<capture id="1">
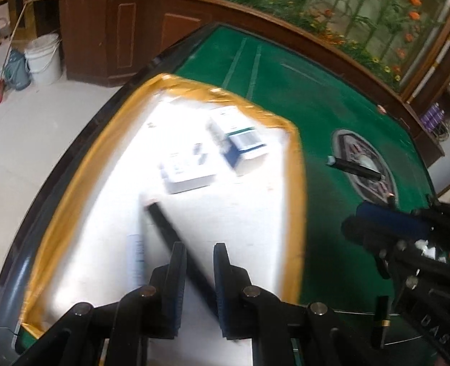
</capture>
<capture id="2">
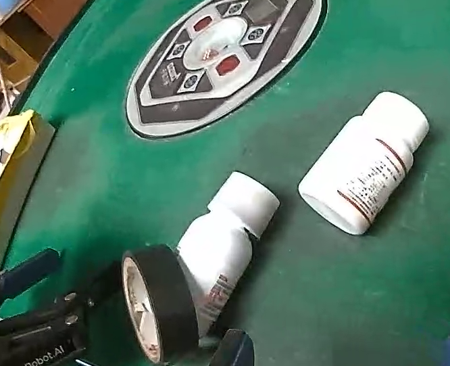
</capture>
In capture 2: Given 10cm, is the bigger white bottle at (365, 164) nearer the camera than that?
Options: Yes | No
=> No
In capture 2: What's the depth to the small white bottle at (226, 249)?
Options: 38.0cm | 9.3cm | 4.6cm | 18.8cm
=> 18.8cm
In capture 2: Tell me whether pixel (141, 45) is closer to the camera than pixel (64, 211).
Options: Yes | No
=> No
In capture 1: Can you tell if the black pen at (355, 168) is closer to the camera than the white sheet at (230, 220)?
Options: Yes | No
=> No
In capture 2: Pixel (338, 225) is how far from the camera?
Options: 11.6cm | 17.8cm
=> 17.8cm
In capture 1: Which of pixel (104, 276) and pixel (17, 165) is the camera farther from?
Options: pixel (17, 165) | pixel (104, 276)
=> pixel (17, 165)
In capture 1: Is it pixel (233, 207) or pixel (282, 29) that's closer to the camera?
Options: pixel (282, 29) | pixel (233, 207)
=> pixel (233, 207)
